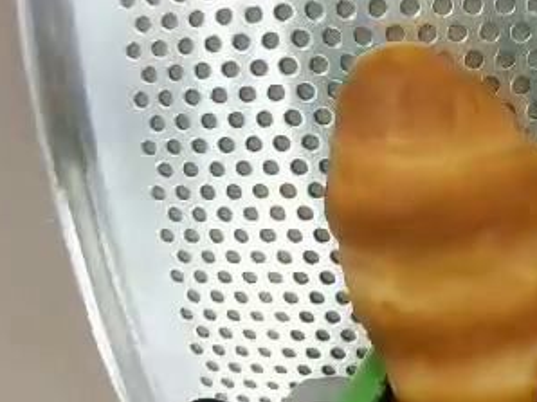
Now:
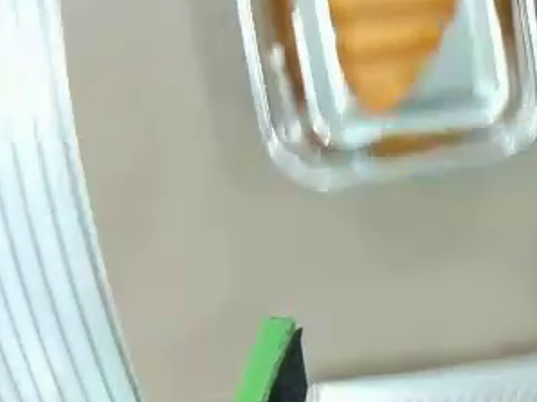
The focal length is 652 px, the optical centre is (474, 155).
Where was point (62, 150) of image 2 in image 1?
out of view
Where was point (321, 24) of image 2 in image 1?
out of view
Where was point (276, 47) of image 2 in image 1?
out of view
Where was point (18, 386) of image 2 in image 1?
out of view
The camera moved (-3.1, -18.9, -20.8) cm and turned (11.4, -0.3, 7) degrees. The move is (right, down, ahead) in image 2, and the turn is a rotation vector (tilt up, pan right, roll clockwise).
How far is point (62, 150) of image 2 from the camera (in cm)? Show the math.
In image 1: out of view, so can't triangulate
Estimated depth: about 46.9 cm
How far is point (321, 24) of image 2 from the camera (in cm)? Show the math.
In image 1: out of view, so can't triangulate
Estimated depth: about 32.6 cm
